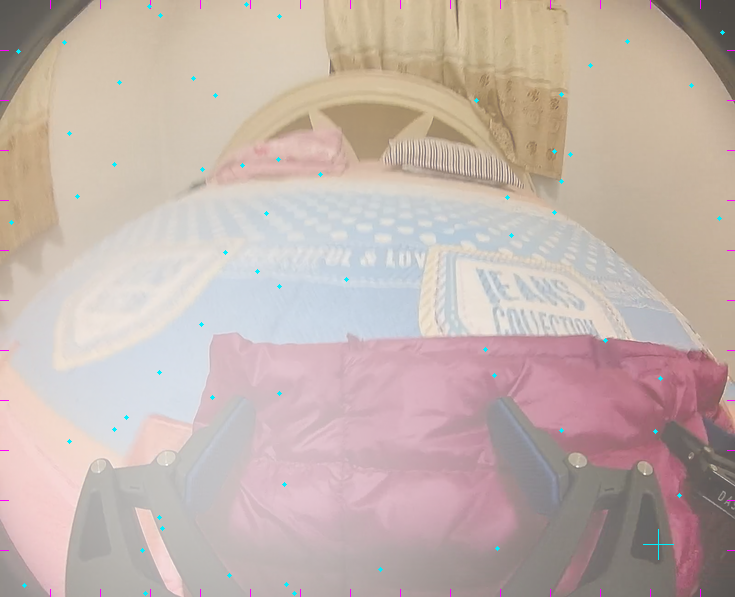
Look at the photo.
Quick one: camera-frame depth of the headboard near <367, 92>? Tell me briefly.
Estimated at 1.122 m.
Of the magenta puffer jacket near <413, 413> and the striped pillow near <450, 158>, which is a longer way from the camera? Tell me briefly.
The striped pillow sits farther back.
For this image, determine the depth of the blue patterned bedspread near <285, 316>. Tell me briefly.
Looks like 0.269 m.
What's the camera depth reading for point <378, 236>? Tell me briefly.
I'd estimate 0.454 m.
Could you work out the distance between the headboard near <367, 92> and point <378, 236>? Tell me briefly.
roughly 1.220 m
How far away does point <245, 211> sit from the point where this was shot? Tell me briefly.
Roughly 0.591 m from the viewpoint.
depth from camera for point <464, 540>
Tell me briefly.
Roughly 0.071 m from the viewpoint.
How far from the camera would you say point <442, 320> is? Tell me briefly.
Estimated at 0.278 m.
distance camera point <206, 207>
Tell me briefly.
Close to 0.649 m.
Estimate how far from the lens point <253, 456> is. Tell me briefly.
0.094 m.
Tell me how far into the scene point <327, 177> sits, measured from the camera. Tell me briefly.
About 0.951 m.
